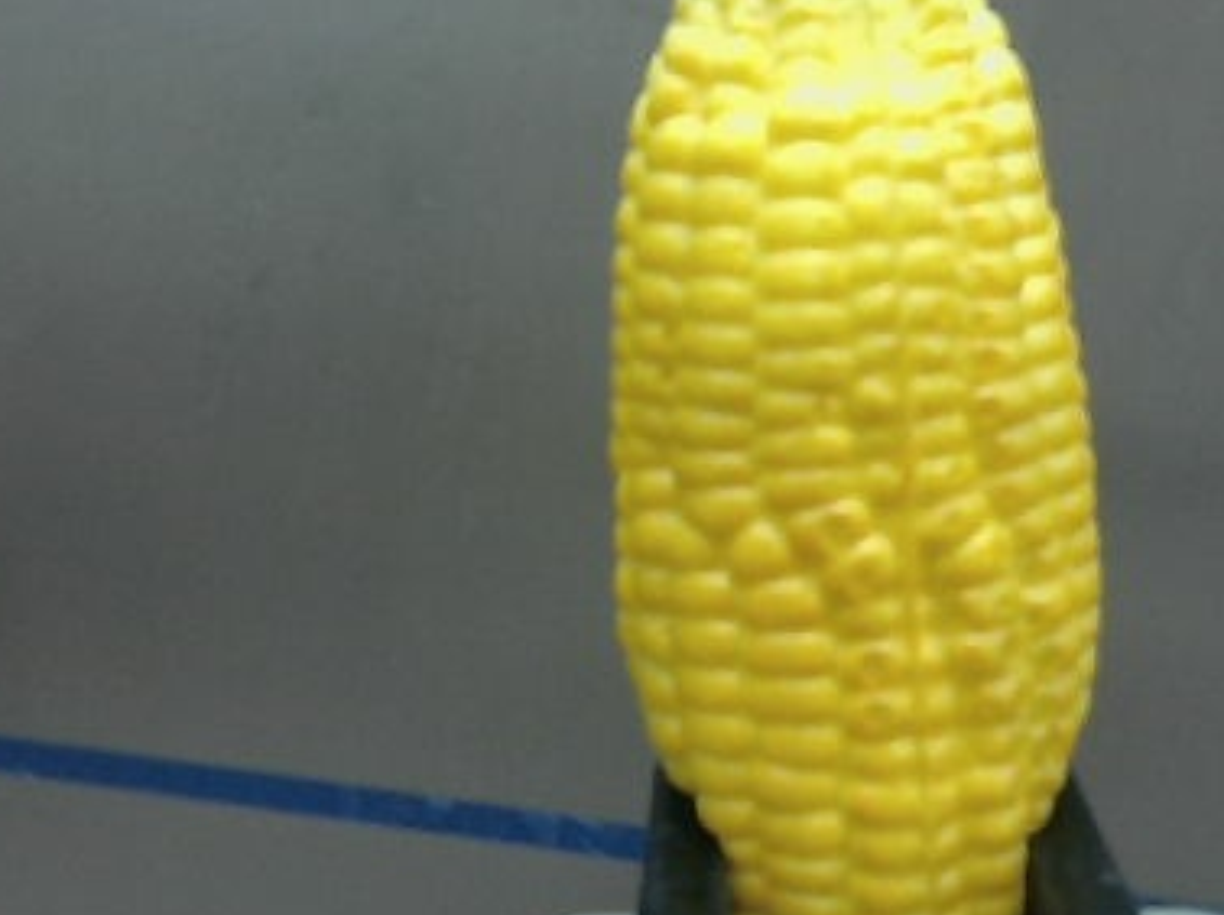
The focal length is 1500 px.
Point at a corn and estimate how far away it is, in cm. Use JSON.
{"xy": [858, 585], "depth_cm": 12.7}
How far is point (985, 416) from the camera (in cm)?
12.9
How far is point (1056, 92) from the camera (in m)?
0.350
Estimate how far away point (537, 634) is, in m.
0.363
